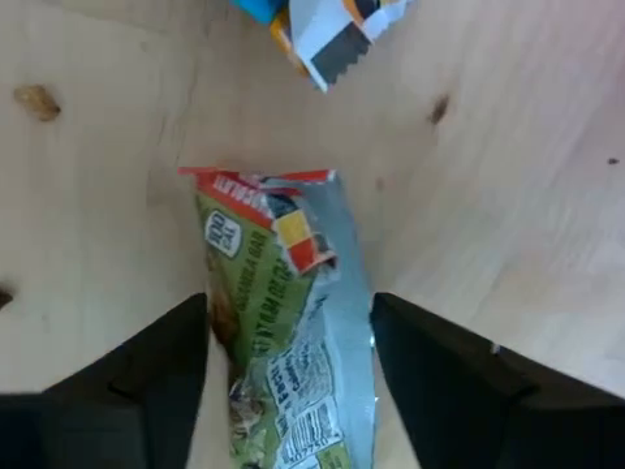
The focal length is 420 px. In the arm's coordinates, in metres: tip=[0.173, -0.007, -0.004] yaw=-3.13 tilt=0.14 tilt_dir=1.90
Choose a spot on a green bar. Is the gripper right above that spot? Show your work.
Green bar: at (281, 325)
Spot straight below the gripper: (292, 309)
Gap right in the picture ≈ -0.005 m
Gap up in the picture ≈ 0.010 m (measured parallel to the ground, though from here the point appears below the landing spot)
Picture right, in the arm's axes = (cos(yaw), sin(yaw)) = (cos(-3.13), sin(-3.13)) = (-1.000, -0.012)
Picture up, in the arm's axes = (-sin(yaw), cos(yaw)) = (0.012, -1.000)
Move = gap right * picture right + gap up * picture up = -0.005 * (-1.000, -0.012) + 0.010 * (0.012, -1.000) = (0.005, -0.010) m
Target = tip + move = (0.173, -0.007) + (0.005, -0.010) = (0.178, -0.017) m
Distance to move = sqrt(0.005^2 + (-0.010)^2) = 0.011 m
Lined up (within 0.02 m)? 0.011 < 0.02, so yes
